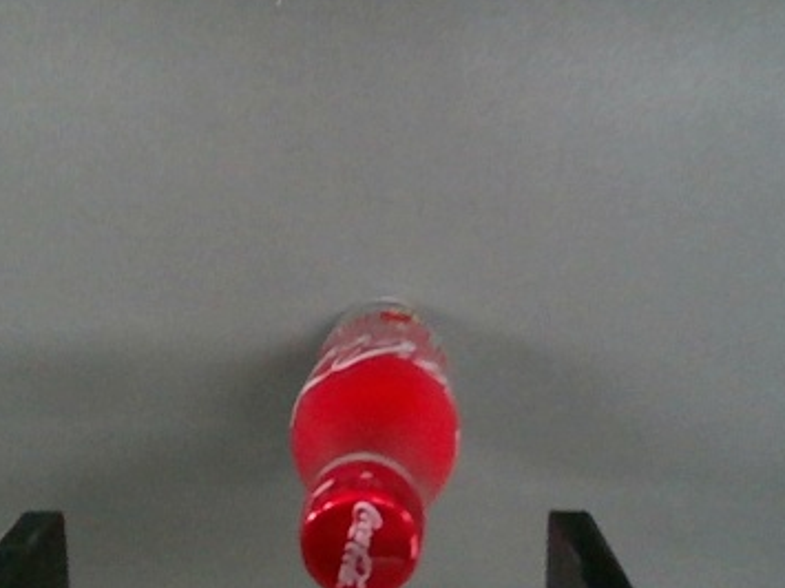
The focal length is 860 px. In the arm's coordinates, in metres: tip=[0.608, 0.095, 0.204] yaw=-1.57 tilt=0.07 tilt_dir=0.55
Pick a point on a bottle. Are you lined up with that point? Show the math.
Bottle: at (377, 414)
Going straight down, the gripper lands at: (328, 413)
Error right in the picture ≈ 0.013 m
Error up in the picture ≈ 0.001 m
Picture right, in the arm's axes = (cos(yaw), sin(yaw)) = (cos(-1.57), sin(-1.57)) = (0.001, -1.000)
Picture up, in the arm's axes = (-sin(yaw), cos(yaw)) = (1.000, 0.001)
Move = error right × picture right + error up × picture up = 0.013 × (0.001, -1.000) + 0.001 × (1.000, 0.001) = (0.001, -0.013) m
Goal = tip + move = (0.608, 0.095) + (0.001, -0.013) = (0.609, 0.082) m
Distance to move = √(0.001² + (-0.013)²) = 0.013 m
Lined up (within 0.02 m)? 0.013 < 0.02, so yes
